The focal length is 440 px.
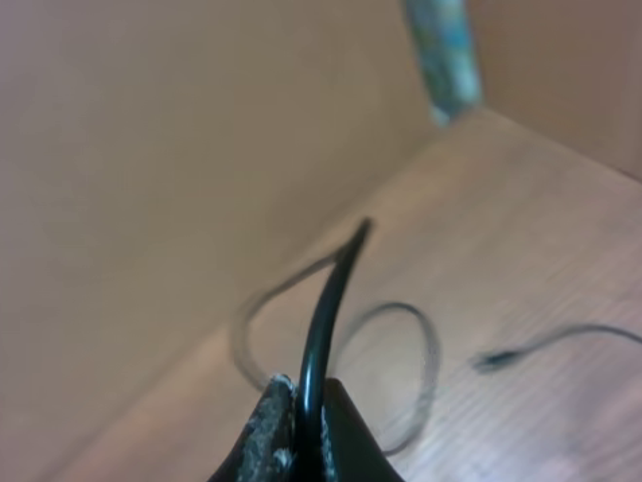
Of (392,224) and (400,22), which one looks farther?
(392,224)

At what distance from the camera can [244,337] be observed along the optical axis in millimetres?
580

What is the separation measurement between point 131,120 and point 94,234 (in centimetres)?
12.9

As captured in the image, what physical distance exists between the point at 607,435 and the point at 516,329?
11.6cm

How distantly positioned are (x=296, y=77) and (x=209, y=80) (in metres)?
0.099

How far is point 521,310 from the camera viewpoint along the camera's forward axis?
1.493ft

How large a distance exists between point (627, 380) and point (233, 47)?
0.475m

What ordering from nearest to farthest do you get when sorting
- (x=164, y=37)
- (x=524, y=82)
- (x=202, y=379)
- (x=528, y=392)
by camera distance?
(x=164, y=37) < (x=528, y=392) < (x=524, y=82) < (x=202, y=379)

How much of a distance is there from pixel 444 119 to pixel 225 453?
20.65 inches

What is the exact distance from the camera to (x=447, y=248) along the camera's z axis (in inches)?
20.63

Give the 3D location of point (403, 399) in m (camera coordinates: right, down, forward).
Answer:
(0.086, 0.166, 0.460)

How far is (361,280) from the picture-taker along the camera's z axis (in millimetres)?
551

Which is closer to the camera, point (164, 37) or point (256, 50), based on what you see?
point (164, 37)

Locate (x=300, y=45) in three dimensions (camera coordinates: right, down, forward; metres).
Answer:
(-0.021, -0.205, 0.454)

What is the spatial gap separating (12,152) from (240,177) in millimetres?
220

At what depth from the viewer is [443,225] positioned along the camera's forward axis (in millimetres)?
541

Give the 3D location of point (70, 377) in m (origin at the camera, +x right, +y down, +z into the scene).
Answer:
(-0.311, 0.170, 0.536)

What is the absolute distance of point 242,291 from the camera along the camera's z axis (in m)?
0.613

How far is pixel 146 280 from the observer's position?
1.688 ft

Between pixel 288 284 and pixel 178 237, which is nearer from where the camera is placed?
pixel 178 237

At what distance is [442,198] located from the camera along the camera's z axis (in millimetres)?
561

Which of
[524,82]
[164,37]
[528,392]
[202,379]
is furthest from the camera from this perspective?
[202,379]

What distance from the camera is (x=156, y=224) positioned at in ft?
1.575
